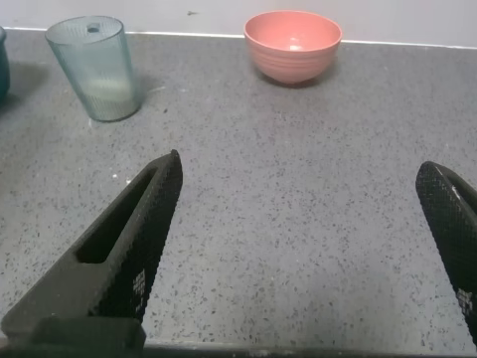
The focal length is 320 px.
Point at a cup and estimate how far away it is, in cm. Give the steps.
Pixel: (93, 68)
Edges: (67, 78), (131, 58)
Apparent span = √((131 - 67)² + (78 - 58)²) = 67 px
Physical span ≈ 7.6 cm
Distance = focal length × physical span / apparent span = 320 × 7.6 / 67 = 36.3 cm
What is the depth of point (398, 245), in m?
0.307
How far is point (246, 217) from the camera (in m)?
0.325
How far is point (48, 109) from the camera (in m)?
0.442
